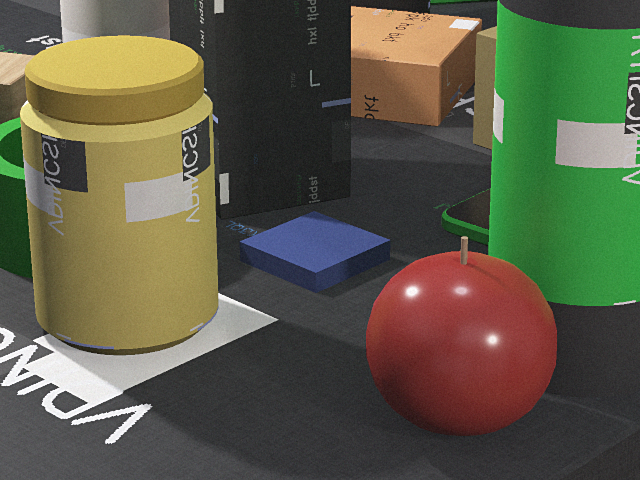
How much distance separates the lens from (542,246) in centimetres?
67.4

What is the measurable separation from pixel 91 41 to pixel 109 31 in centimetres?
19.4

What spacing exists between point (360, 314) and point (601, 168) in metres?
0.150

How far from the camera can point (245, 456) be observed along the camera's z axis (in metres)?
0.654

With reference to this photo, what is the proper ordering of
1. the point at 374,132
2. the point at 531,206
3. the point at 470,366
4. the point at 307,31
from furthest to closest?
the point at 374,132 > the point at 307,31 > the point at 531,206 > the point at 470,366

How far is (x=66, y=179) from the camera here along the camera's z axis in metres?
0.694

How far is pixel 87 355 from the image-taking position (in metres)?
0.728

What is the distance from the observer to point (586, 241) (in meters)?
0.667

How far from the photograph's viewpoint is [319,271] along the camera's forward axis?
778mm

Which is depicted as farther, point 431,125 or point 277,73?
point 431,125

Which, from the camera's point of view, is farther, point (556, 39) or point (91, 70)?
point (91, 70)

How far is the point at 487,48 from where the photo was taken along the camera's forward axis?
0.918 meters

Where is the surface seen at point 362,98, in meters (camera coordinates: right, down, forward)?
(0.023, -0.078, 0.978)

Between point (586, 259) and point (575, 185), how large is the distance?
30 millimetres

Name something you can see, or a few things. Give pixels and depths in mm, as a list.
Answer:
- jar (120, 193): 692 mm

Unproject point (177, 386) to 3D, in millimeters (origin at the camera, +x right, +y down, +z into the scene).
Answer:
(-57, 58, 703)

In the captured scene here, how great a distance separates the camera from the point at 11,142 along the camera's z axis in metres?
0.832

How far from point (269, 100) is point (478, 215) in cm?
11.3
